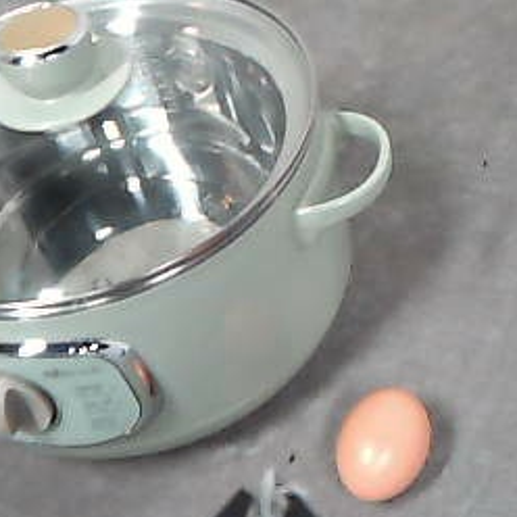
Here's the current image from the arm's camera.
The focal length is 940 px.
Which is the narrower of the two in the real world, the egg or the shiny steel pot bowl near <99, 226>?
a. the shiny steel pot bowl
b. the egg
b
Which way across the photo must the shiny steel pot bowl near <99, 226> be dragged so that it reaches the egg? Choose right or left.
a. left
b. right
b
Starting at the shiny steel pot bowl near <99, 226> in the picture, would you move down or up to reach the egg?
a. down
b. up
a
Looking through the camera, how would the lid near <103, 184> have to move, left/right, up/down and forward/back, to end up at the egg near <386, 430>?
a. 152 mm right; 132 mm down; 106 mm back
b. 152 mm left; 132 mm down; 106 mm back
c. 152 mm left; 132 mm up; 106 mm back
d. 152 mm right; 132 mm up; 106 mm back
a
